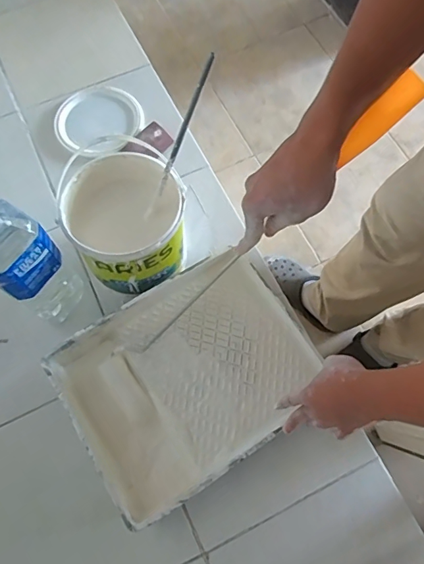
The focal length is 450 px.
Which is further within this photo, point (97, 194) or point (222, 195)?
point (222, 195)

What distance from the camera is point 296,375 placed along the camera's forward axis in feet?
2.239

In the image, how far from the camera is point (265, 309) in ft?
2.365

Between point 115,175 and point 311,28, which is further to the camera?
point 311,28

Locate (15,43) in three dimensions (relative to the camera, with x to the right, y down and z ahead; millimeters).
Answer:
(-438, -532, 1004)

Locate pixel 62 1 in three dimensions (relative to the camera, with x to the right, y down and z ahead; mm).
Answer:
(-352, -662, 1063)

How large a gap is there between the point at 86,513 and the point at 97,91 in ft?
2.615

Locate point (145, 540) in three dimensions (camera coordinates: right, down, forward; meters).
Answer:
(-0.097, 0.376, 0.654)

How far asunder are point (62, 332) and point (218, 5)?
52.44 inches

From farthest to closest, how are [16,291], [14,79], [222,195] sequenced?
[14,79]
[222,195]
[16,291]

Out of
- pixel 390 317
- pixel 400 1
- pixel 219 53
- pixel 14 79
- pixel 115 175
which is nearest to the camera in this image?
pixel 400 1

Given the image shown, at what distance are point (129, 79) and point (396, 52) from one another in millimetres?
751

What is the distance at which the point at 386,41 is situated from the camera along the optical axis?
352 mm

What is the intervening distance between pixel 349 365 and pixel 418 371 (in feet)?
0.383

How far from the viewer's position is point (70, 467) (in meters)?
0.697

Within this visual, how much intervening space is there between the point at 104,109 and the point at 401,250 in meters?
0.651

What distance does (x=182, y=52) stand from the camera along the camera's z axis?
1.462 metres

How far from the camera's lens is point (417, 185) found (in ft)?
2.155

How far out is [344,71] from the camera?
371 millimetres

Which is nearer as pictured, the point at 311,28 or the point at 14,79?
the point at 14,79

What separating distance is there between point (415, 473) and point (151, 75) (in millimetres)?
1031

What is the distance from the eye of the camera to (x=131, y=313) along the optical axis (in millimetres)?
738

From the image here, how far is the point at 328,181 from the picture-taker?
41.6cm
